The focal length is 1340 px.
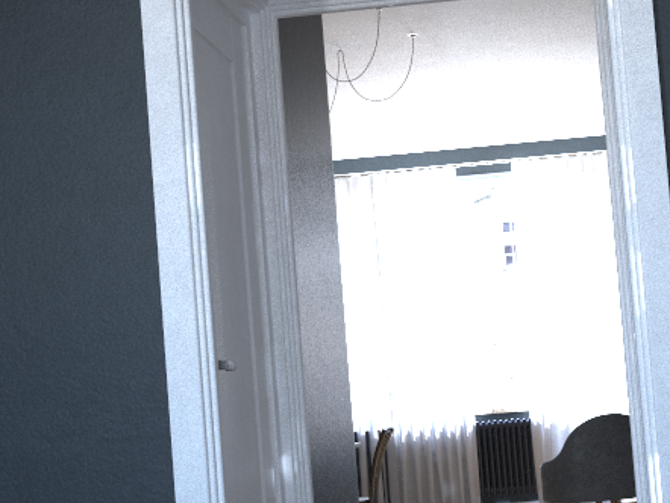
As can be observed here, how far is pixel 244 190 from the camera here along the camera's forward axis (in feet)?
13.0

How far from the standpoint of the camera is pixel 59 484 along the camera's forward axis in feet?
10.5

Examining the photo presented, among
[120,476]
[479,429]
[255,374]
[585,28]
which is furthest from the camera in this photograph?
[479,429]

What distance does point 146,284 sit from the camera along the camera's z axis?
10.5ft

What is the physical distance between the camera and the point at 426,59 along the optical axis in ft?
26.8

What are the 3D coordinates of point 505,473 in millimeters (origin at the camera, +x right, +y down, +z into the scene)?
(1328, 1738, 10381)

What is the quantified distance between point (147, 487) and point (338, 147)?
7792 mm

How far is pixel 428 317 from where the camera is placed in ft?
34.7

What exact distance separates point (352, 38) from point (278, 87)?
353 cm

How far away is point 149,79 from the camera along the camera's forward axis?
3.21 meters

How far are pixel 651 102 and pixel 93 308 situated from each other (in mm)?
1369

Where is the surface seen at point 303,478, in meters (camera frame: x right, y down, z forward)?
(-0.09, 0.68, 4.03)

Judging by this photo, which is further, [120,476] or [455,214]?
[455,214]

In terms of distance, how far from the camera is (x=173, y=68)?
3.20 meters

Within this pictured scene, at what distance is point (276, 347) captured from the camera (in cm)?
405

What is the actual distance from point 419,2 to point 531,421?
264 inches

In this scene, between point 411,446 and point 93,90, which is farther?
point 411,446

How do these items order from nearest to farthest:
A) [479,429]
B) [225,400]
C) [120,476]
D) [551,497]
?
[120,476] → [225,400] → [551,497] → [479,429]

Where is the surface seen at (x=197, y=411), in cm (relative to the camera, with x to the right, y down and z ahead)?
(-31, 37, 311)

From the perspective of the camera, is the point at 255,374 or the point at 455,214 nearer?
the point at 255,374

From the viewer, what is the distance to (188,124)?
3197 millimetres

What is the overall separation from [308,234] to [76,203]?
154cm

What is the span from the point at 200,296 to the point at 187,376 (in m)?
0.19
